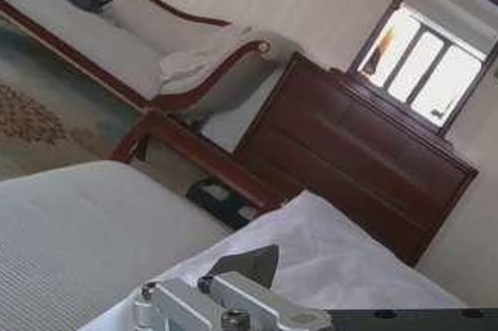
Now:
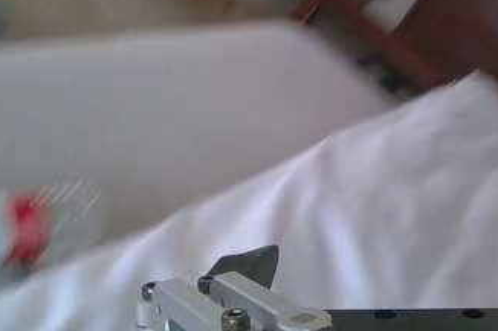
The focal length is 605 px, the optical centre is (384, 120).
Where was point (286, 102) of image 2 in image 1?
[104, 248]
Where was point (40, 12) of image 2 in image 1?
out of view
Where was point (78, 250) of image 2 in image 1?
out of view
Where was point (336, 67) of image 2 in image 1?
[164, 200]
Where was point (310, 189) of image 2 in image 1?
out of view
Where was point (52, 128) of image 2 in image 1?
out of view
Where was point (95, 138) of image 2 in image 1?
out of view
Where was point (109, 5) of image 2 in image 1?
out of view
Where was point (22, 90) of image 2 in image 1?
out of view
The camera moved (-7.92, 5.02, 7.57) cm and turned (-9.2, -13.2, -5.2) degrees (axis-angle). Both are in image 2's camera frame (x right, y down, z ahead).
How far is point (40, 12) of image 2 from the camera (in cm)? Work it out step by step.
Same point in image 1: out of view, so can't triangulate
Estimated depth: about 178.4 cm
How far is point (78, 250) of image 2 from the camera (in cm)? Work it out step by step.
Same point in image 1: out of view, so can't triangulate
Estimated depth: about 59.1 cm
